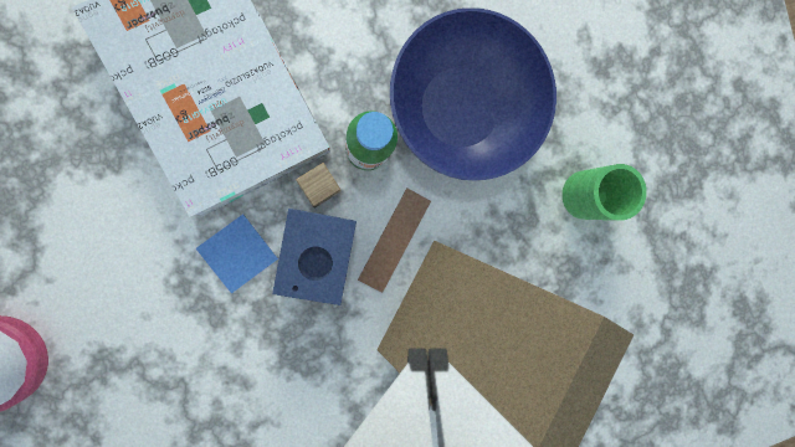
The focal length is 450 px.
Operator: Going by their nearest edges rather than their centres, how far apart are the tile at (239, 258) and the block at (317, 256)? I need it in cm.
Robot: 0.7 cm
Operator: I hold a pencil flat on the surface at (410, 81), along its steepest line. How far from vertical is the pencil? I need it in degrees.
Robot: 47 deg
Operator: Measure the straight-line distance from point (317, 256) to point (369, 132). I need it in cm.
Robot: 13.7 cm
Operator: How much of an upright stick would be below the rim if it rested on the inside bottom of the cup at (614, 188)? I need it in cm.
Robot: 6.1 cm
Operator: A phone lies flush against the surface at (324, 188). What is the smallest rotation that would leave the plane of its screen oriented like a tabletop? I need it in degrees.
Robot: 0 deg
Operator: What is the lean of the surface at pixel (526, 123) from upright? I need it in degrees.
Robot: 40 deg
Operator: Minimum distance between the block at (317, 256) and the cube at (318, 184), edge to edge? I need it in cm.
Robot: 0.5 cm
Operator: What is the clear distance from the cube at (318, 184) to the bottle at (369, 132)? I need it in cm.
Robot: 2.5 cm
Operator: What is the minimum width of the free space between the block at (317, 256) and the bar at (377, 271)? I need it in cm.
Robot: 1.5 cm
